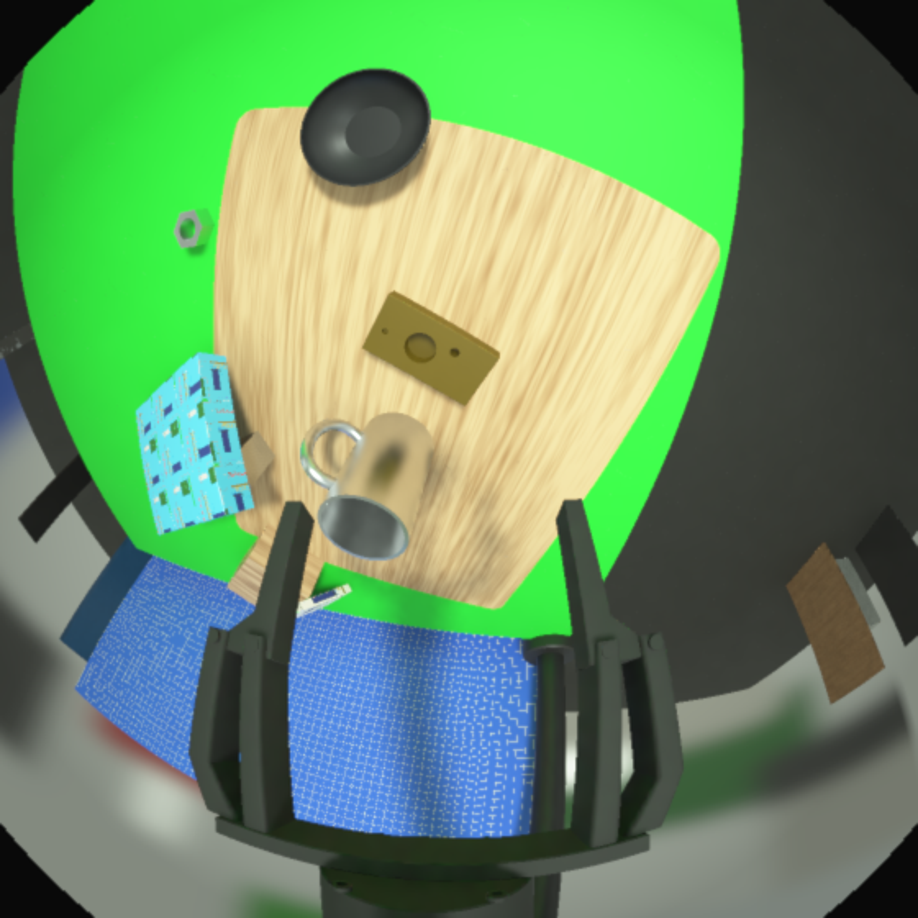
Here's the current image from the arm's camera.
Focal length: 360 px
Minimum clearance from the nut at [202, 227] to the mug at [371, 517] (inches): 7.5
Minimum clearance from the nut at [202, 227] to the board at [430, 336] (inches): 6.9
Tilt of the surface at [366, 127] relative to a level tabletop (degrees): 0
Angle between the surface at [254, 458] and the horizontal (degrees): 90
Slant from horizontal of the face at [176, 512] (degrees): 32
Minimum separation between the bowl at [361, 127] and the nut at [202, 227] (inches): 4.3
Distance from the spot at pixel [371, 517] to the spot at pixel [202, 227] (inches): 11.2
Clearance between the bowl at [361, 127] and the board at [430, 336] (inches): 3.1
